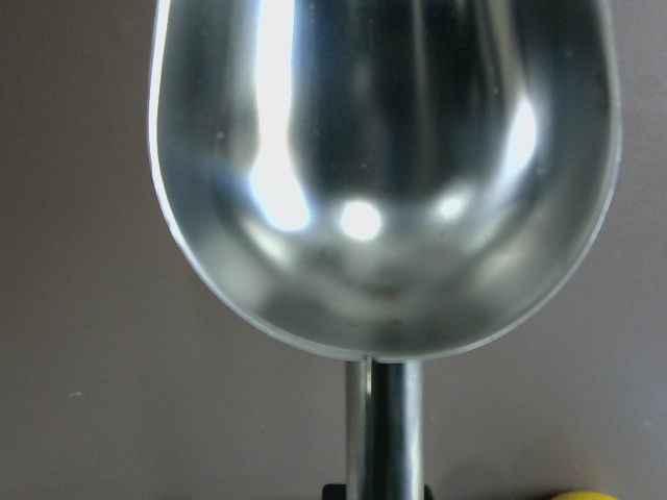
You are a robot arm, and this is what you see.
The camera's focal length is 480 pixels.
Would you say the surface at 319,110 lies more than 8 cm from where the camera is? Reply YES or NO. YES.
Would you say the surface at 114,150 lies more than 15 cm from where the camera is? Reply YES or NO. YES.
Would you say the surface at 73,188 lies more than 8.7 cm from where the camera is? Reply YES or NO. YES.
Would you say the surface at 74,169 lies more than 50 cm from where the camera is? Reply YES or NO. NO.
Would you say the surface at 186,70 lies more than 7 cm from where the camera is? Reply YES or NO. YES.
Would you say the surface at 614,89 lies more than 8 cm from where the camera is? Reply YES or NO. YES.
